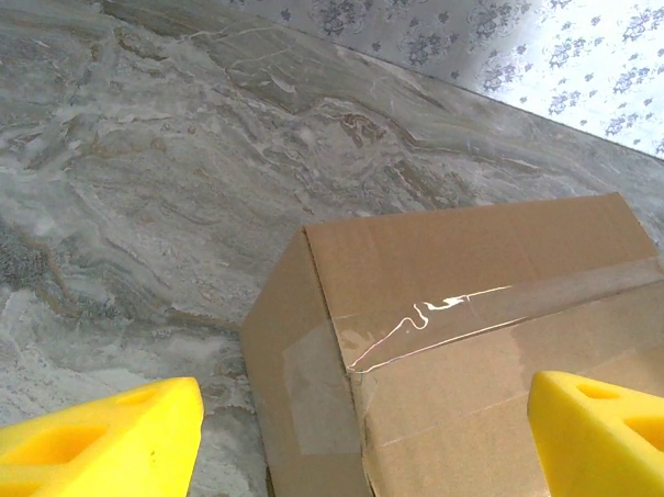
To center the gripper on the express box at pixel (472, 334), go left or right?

right

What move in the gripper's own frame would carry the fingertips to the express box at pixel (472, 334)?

right: 1.9 inches / down: 1.9 inches / forward: 3.3 inches

